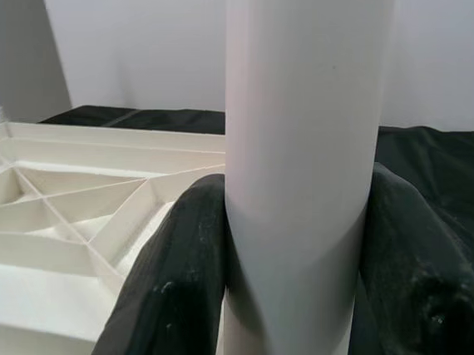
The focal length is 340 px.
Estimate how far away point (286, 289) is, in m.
0.070
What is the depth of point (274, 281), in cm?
7.0
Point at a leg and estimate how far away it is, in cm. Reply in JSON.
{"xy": [304, 123], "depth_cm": 6.2}
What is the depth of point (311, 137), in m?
0.062
